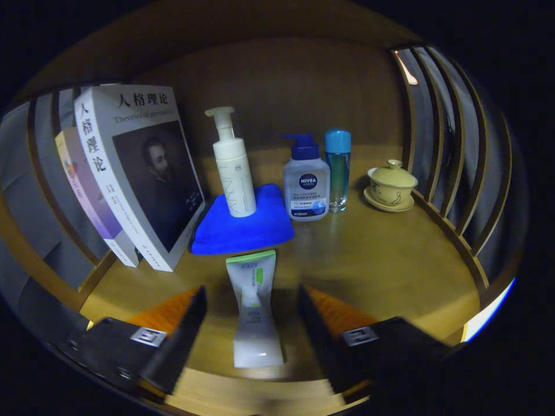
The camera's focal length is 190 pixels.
The z-distance from the camera to the blue cloth near (242, 228) is 23.4 cm.
The depth of point (126, 172) is 14.0 cm.
The nearer to the camera, of point (269, 157) and point (225, 268), is point (225, 268).
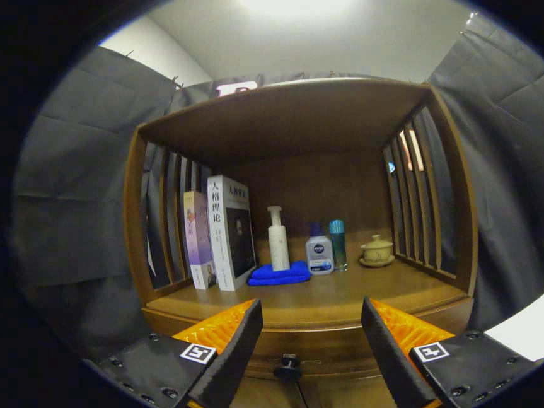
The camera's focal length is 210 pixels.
The z-distance from the camera to point (371, 180) is 54.6 cm.
The depth of point (467, 307) is 14.8 cm.
The nearer to the camera, of the folded blue cloth near (280, 274) and the white pump bottle near (278, 239), is the folded blue cloth.
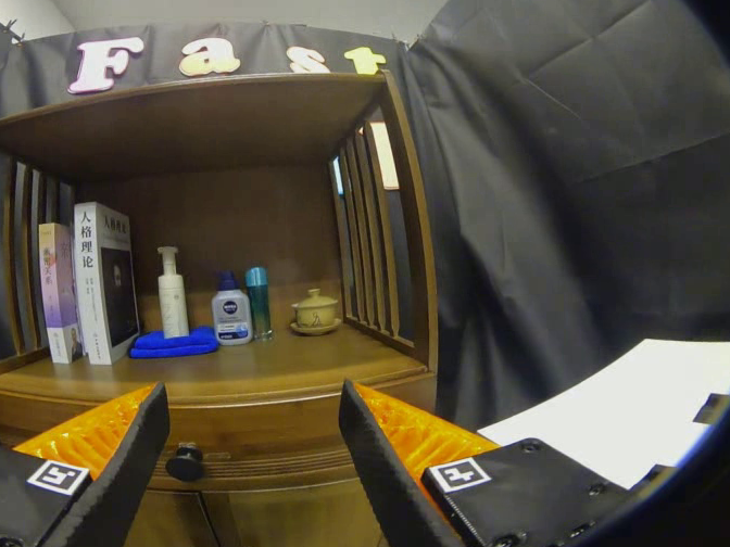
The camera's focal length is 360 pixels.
The z-distance from the camera to the folded blue cloth near (175, 343) is 46.0 cm.
The depth of the wooden countertop near (251, 369) is 40.8 cm.
The nearer to the camera, of the tall white pump bottle near (172, 292) and point (453, 326), is the tall white pump bottle near (172, 292).
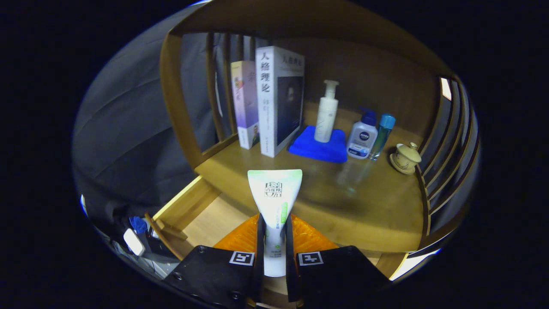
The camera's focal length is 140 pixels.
The z-distance from the camera to point (356, 234) is 16.3 cm.
The depth of the blue cloth near (319, 148) is 30.9 cm.
The nearer to the camera, of the pump bottle near (326, 113) and point (182, 93), is point (182, 93).
